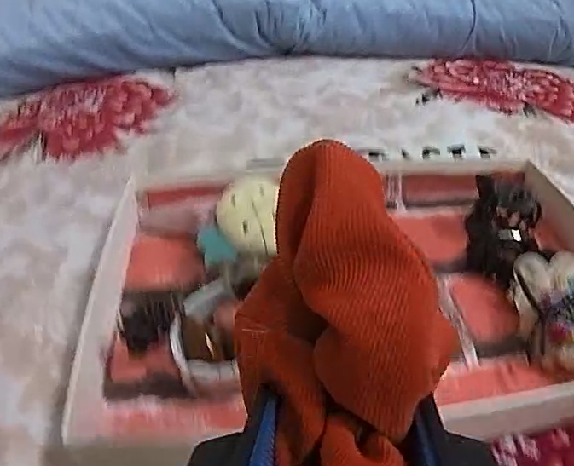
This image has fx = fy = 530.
* **distance from camera to the white tray at pixel (87, 340):** 25.7 cm
* **nearer of the point at (155, 307) and the point at (449, 223):** the point at (155, 307)
* **viewer distance to the point at (567, 134):** 51.3 cm
* **camera-nearest of the point at (86, 60) and the point at (120, 208):** the point at (120, 208)
